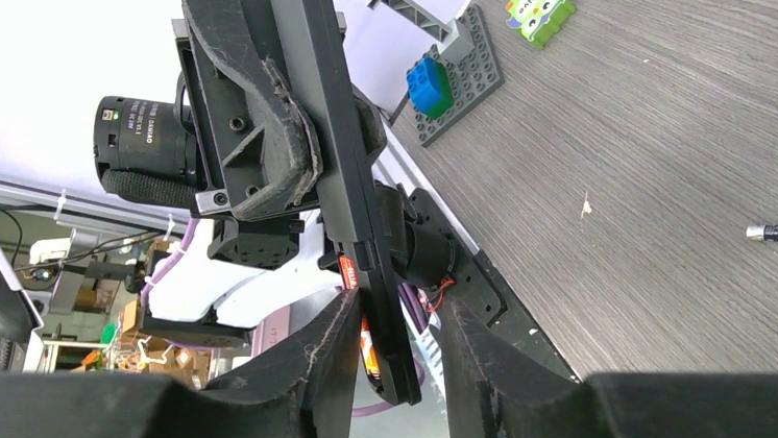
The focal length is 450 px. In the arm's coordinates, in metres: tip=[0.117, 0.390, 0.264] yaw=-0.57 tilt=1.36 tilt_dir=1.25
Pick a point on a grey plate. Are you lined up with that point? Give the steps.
Grey plate: pixel (477, 63)
Where the gripper would land, going straight down: (685, 364)
Error right in the image: about -0.139 m
Error up in the image: about 0.345 m
Image right, in the arm's axes = (cos(yaw), sin(yaw)) = (cos(-0.57), sin(-0.57)) = (0.842, -0.540)
Image up, in the arm's axes = (-sin(yaw), cos(yaw)) = (0.540, 0.842)
Move = error right * image right + error up * image up = -0.139 * (0.842, -0.540) + 0.345 * (0.540, 0.842) = (0.069, 0.366) m
New position = tip + move = (0.117, 0.390) + (0.069, 0.366) = (0.186, 0.756) m
Distance to move = sqrt(0.069^2 + 0.366^2) = 0.372 m
Lined up (within 0.02 m)? 0.372 >= 0.02, so no
